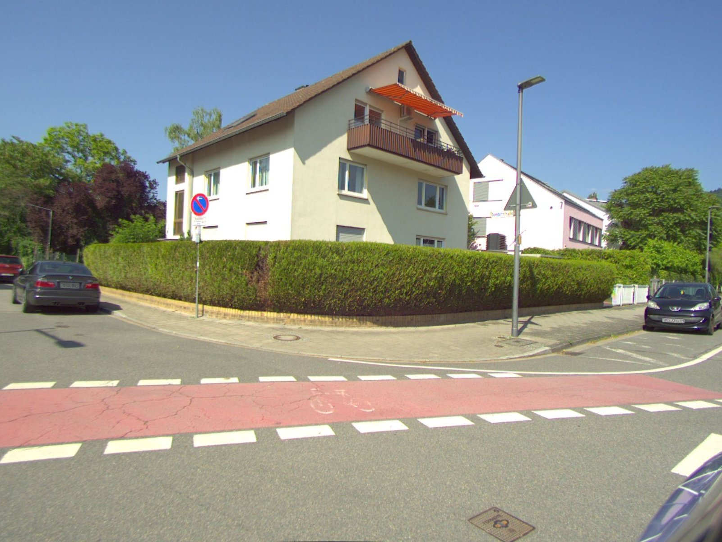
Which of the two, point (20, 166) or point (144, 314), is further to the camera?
point (20, 166)

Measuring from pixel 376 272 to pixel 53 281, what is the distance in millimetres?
8305

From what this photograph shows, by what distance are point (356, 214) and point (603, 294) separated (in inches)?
437

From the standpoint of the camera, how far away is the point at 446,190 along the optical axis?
24.6 metres

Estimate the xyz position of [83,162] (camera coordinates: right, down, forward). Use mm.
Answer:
(-26356, -9910, 40919)

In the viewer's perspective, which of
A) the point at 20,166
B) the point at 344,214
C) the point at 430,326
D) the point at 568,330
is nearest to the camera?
the point at 430,326

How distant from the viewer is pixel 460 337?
10.1 metres

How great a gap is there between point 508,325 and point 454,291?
206cm

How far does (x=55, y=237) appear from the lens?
108 ft

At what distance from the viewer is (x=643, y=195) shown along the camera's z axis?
41381mm

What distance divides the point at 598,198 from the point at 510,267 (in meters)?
39.9

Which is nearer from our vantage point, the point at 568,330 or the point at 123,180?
the point at 568,330

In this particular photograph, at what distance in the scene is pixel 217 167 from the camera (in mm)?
21855

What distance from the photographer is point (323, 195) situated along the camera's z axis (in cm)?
1833

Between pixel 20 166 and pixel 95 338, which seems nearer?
pixel 95 338

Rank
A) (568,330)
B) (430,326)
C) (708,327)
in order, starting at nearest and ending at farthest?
(430,326) < (568,330) < (708,327)

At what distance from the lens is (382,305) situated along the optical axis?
10.5 m

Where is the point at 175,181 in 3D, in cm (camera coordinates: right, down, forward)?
(-1052, -486, 2473)

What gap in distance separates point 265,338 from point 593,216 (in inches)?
1521

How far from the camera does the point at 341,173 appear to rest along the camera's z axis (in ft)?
64.3

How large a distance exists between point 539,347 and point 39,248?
119ft

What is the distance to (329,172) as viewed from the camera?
18.5m

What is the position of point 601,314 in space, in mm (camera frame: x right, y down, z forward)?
(8863, 1538, 17193)
